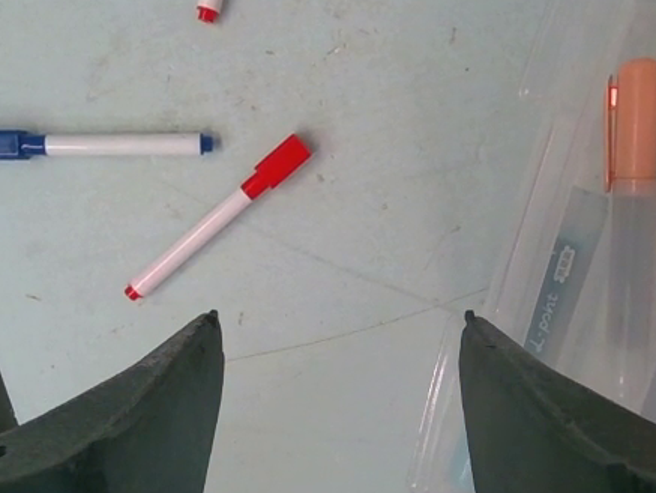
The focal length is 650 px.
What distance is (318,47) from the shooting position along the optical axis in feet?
0.969

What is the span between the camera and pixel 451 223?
12.22 inches

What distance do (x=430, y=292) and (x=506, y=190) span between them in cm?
6.2

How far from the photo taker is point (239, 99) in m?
0.296

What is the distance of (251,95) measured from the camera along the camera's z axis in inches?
11.66

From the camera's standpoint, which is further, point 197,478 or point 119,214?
point 119,214

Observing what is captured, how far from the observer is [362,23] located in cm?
29.6

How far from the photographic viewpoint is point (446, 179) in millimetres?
308

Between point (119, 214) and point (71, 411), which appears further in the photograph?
point (119, 214)

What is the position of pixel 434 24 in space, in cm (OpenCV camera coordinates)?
(4.9, -10.2, 29.8)

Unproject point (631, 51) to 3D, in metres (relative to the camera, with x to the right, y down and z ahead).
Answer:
(0.107, -0.069, 0.226)

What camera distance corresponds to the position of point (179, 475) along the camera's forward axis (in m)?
0.108

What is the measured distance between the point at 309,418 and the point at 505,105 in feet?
0.583

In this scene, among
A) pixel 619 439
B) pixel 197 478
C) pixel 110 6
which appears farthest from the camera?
pixel 110 6

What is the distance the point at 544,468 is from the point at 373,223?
22.6 centimetres

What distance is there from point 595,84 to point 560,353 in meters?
0.095

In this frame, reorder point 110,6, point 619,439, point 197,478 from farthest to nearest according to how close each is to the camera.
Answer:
point 110,6
point 197,478
point 619,439

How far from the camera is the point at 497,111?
305mm

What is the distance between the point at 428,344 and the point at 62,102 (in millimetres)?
203

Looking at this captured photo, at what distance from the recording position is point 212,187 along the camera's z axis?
0.300m

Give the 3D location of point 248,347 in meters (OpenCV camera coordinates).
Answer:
(-0.038, 0.049, 0.311)

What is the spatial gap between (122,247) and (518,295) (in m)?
0.179
